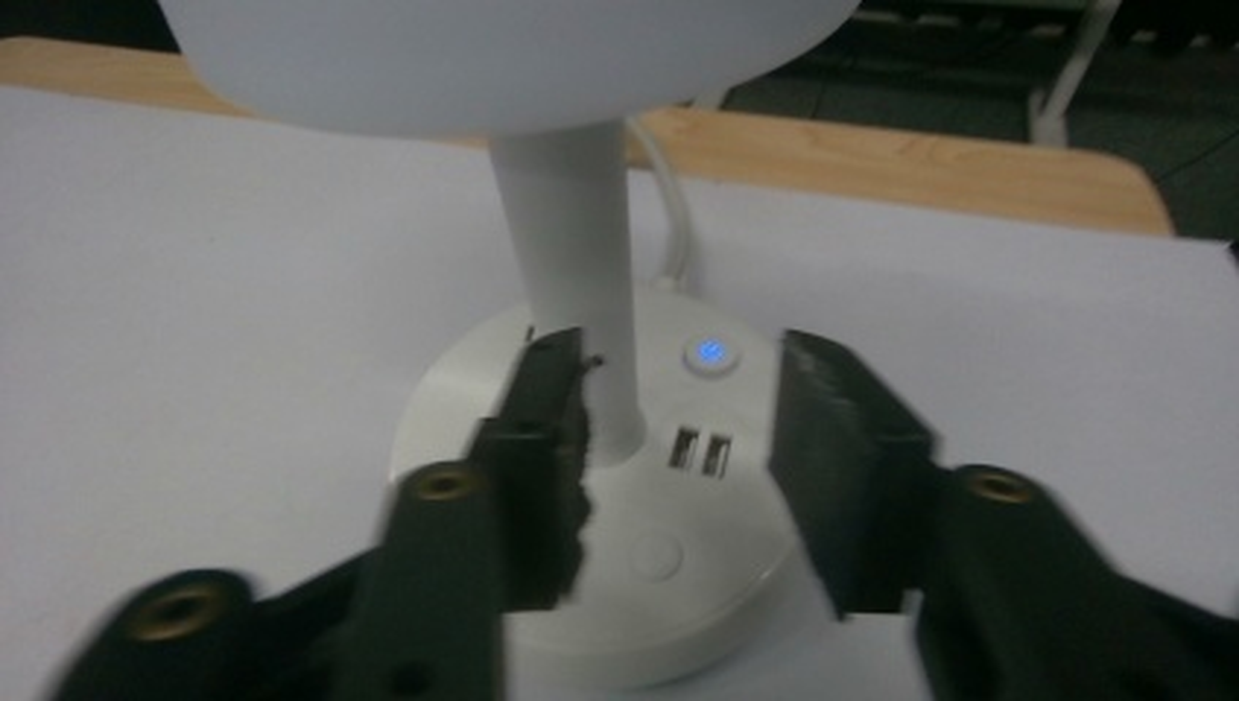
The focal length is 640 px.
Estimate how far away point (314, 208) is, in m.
0.294
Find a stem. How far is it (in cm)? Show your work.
Position in the image: (577, 278)
Edges: (528, 297), (633, 289)
Apparent span = sqrt((633 - 528)^2 + (297 - 289)^2) = 105 px
Real span ≈ 2.1 cm
Distance from the camera = focal length * real span / apparent span = 640 * 2.1 / 105 = 12.8 cm
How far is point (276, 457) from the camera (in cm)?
20.6
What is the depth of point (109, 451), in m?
0.211
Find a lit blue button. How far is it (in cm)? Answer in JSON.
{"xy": [708, 351], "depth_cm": 18.5}
